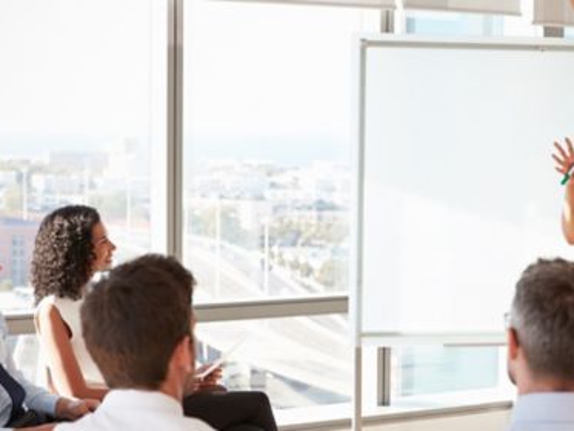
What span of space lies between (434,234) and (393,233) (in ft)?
0.61

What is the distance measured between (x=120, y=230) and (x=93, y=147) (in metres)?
0.36

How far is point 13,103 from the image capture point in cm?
484

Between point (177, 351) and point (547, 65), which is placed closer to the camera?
point (177, 351)

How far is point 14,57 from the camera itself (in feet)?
15.9

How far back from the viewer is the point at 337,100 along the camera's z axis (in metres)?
5.48

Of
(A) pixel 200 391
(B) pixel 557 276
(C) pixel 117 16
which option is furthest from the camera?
(C) pixel 117 16

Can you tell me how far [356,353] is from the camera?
16.7ft

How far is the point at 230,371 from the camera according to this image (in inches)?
214

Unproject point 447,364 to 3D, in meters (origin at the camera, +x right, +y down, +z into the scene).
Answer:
(0.75, 0.70, 5.80)

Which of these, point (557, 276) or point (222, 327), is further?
point (222, 327)

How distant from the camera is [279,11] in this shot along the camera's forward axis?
17.4 ft

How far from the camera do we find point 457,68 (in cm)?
508

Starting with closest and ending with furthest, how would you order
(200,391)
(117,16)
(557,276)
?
(557,276) < (200,391) < (117,16)

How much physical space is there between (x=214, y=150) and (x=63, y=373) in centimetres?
177

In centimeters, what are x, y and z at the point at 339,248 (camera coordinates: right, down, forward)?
(23, 15, 555)

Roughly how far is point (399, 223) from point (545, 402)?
289cm

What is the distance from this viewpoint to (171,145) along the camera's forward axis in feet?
16.7

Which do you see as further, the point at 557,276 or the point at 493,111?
the point at 493,111

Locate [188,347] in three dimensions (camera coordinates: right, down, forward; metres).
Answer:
(-0.19, 0.25, 2.37)

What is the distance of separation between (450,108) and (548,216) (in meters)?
0.65

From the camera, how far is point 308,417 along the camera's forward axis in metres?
5.41

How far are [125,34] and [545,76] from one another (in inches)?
68.7
